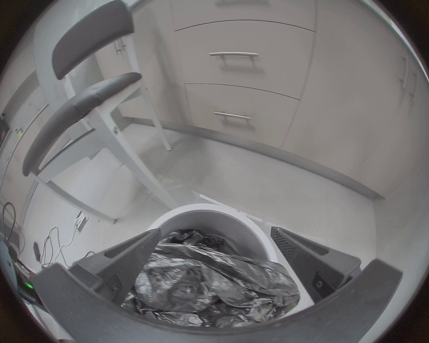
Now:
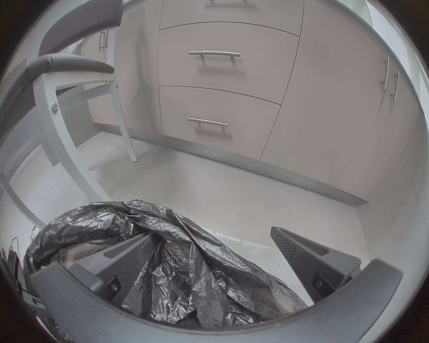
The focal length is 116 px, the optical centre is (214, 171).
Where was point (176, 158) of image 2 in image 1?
[205, 145]
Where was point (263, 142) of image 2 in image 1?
[284, 133]
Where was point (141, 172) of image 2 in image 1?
[176, 160]
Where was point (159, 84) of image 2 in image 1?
[185, 82]
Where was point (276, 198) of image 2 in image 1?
[295, 184]
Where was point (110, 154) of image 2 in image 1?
[145, 145]
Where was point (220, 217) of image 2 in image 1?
[244, 198]
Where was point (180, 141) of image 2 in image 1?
[208, 130]
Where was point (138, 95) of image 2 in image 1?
[166, 92]
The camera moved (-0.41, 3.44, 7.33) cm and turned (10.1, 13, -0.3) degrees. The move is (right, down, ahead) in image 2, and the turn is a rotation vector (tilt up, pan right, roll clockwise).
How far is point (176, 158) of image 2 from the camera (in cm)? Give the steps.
Same point in image 1: (205, 145)
Lens distortion: small
With the camera's turn undone = (205, 145) rotated by (-10.1, -13, 0.3) degrees = (178, 165)
Disparity in y = 165 - 158 = 7 px, too small to triangulate
Depth ~ 57.8 cm
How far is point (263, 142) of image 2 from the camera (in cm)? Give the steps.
Same point in image 1: (284, 133)
Lens distortion: too large to triangulate
Depth ~ 39.6 cm
